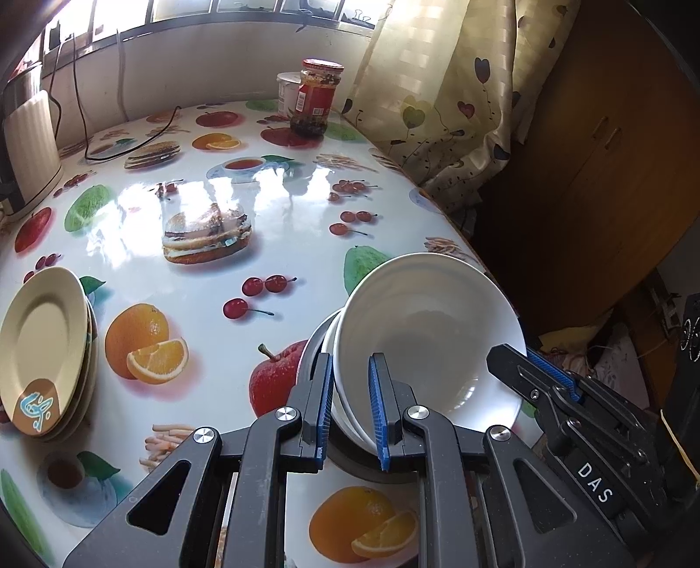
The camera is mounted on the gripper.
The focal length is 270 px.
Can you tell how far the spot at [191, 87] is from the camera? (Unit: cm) 37.2 centimeters
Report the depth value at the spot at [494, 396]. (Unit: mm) 133 millimeters
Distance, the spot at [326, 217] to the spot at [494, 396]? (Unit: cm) 24.2 centimeters
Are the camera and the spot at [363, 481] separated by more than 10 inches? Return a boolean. False
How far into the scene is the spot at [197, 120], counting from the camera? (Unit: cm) 36.8 centimeters
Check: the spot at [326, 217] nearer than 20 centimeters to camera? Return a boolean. False
